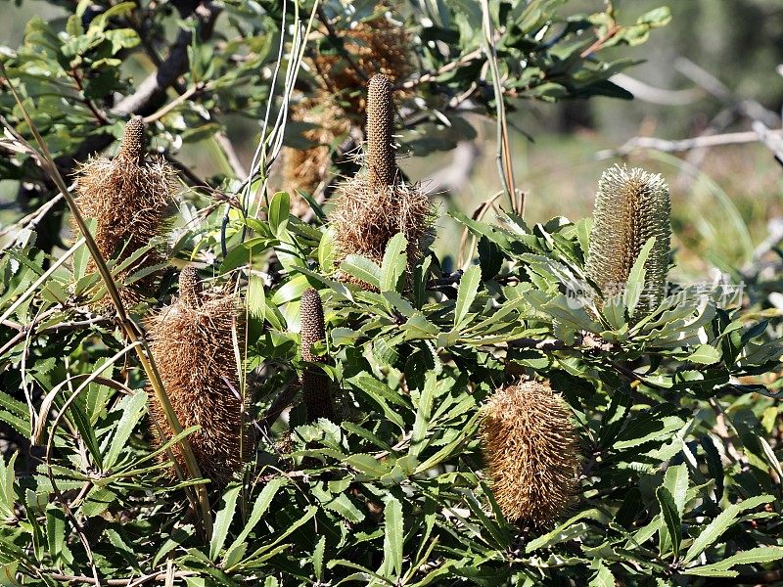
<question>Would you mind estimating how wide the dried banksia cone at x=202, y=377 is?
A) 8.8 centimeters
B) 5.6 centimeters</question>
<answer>B)</answer>
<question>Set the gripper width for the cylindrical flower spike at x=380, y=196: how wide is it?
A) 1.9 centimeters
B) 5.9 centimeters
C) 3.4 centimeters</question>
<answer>B)</answer>
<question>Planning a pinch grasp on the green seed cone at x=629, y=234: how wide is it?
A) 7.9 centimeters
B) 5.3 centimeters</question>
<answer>B)</answer>
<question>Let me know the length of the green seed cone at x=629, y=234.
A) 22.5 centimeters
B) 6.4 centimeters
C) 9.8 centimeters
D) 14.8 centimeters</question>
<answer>C)</answer>
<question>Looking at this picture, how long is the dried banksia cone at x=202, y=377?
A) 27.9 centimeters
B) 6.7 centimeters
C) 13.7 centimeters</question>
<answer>C)</answer>
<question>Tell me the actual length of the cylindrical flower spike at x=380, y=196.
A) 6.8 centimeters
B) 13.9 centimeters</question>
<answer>B)</answer>
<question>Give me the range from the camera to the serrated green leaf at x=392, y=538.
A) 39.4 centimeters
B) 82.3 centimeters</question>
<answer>B)</answer>
